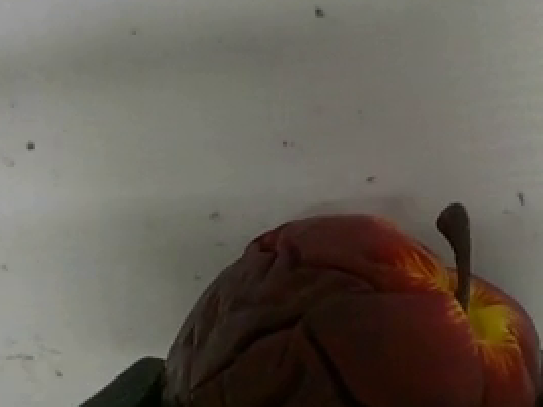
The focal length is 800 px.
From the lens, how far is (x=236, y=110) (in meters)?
0.151

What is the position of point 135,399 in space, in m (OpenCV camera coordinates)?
(-0.020, 0.029, 0.119)

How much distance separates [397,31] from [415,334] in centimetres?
6.1

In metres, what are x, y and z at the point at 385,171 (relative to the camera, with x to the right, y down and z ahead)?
(0.021, -0.006, 0.147)

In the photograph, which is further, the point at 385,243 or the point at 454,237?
the point at 454,237

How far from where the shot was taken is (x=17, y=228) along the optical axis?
16.9cm

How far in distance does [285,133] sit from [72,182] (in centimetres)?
4.4

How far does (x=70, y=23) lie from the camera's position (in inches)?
6.08

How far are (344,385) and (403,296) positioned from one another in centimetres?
1.4

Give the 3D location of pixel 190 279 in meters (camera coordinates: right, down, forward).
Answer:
(-0.016, 0.015, 0.163)

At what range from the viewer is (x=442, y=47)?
0.138 metres

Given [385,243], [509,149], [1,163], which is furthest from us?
[1,163]

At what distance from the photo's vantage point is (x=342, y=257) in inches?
4.27

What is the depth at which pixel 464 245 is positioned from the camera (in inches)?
5.59

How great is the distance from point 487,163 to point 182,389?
68 mm

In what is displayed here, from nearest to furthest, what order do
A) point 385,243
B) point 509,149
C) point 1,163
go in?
1. point 385,243
2. point 509,149
3. point 1,163

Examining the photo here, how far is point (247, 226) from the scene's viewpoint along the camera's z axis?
0.514 feet

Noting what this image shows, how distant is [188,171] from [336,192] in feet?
0.094

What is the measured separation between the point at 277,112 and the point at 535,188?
0.160 ft

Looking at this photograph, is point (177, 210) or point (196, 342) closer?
point (196, 342)

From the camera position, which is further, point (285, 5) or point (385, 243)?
point (285, 5)

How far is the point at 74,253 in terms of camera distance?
168mm

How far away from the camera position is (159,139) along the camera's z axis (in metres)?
0.156
